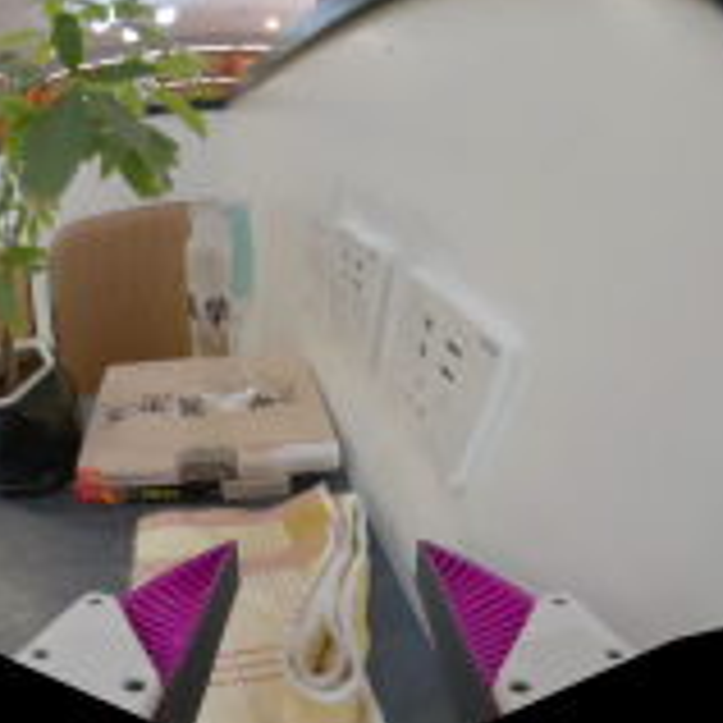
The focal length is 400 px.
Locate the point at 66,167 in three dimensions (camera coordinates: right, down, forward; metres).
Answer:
(-0.132, -0.095, 0.130)

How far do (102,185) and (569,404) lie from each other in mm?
1391

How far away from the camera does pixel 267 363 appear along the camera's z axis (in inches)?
17.28

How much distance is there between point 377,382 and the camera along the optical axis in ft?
0.939

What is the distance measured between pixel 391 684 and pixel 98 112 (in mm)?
410

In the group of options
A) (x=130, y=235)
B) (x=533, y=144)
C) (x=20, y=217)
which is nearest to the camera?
(x=533, y=144)

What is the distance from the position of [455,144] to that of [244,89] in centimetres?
77.2

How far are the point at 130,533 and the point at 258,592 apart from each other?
142 millimetres

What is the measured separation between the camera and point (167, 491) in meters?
0.305

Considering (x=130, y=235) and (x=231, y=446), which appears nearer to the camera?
(x=231, y=446)

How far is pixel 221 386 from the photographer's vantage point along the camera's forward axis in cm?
35.9

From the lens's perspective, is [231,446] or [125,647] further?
[231,446]

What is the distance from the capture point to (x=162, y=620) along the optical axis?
0.083 meters

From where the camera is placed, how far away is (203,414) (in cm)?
35.4

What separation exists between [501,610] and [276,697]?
161 mm

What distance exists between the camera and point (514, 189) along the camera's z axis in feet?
0.472

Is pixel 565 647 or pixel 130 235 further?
pixel 130 235

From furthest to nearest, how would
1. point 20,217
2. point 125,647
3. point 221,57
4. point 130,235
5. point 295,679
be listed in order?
point 221,57 > point 130,235 > point 20,217 > point 295,679 > point 125,647

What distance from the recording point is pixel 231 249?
28.6 centimetres

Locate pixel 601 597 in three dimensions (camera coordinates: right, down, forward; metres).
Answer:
(0.095, 0.086, 0.111)

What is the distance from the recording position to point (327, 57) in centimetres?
29.5

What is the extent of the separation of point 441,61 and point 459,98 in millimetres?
30

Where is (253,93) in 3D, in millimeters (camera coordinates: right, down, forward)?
(-185, -513, 611)
